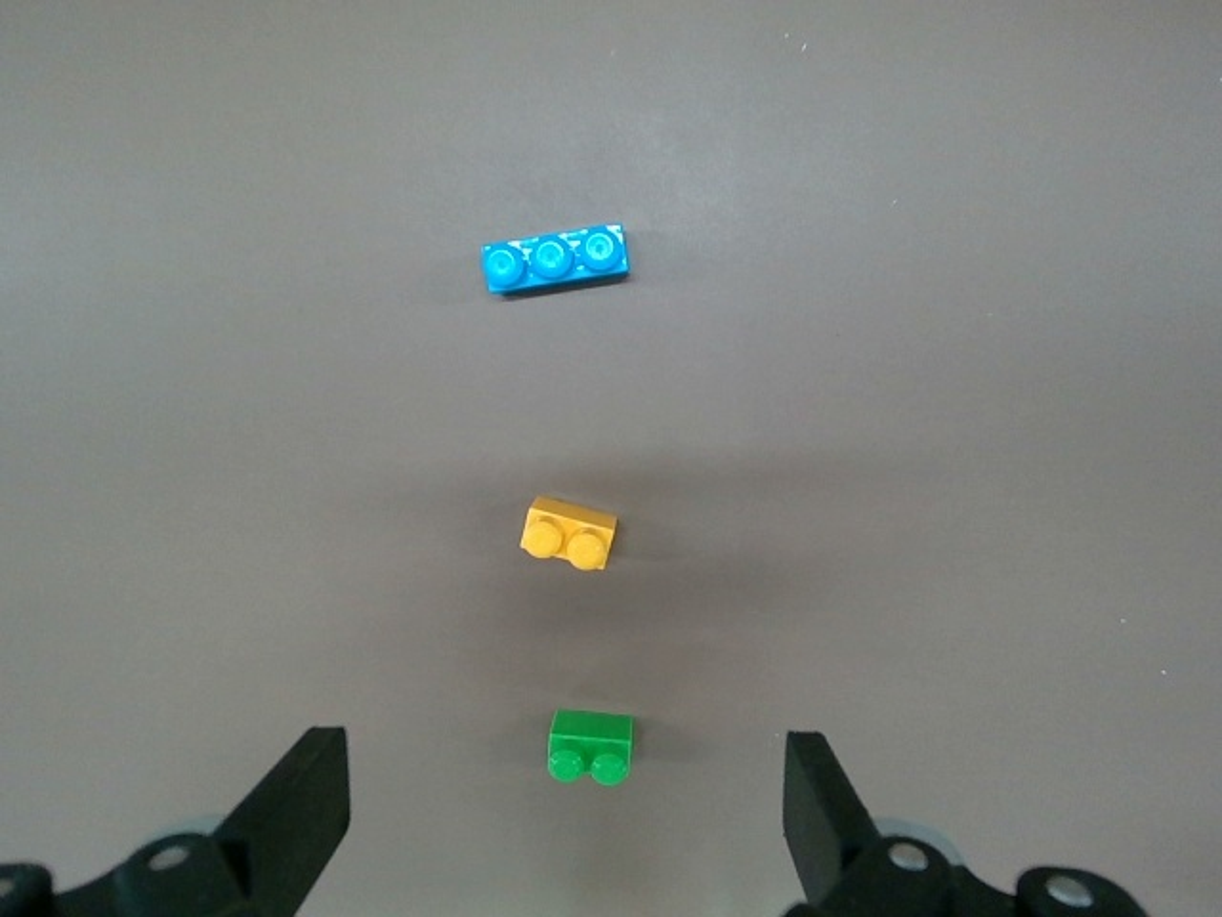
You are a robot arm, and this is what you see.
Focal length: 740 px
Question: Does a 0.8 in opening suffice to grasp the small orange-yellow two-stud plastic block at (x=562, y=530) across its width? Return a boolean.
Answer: false

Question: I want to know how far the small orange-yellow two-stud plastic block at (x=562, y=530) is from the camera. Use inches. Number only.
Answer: 20.4

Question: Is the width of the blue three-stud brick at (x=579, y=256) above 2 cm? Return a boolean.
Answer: true

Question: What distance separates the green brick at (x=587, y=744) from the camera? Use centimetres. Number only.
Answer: 55.8

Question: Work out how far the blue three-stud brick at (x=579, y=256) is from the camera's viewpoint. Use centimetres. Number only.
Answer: 47.5

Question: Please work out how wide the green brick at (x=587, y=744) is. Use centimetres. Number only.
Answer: 4.4

